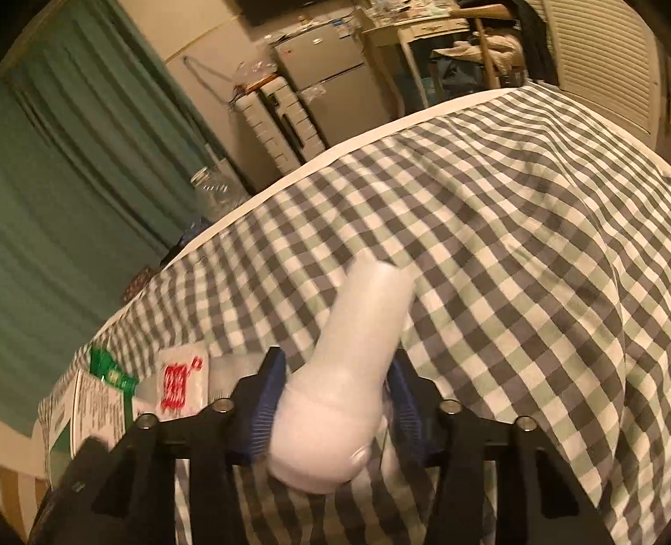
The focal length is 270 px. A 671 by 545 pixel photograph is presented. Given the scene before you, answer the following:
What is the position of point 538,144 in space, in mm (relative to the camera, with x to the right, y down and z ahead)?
(143, -93, 134)

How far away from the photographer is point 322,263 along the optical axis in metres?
0.154

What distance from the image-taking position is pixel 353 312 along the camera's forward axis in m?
0.105

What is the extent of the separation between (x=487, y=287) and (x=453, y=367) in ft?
0.137

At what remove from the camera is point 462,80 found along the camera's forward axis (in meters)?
0.872

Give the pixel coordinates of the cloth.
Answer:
(512, 253)

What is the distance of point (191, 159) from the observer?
149.5 centimetres

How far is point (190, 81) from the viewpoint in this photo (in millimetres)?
1139

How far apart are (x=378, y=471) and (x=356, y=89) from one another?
1508 mm

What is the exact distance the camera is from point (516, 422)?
6.1 centimetres

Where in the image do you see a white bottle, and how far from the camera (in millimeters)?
[349,377], 93 millimeters

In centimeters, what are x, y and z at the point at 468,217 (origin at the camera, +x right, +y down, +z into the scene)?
(7.5, -3.1, 13.7)

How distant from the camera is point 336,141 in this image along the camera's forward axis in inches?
52.93

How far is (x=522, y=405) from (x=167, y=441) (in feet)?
0.430

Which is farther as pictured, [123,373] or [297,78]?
[297,78]

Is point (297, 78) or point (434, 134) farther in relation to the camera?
point (297, 78)

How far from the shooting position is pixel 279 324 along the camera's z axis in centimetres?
14.8

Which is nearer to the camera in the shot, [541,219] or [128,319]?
[541,219]

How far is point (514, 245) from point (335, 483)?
137 mm
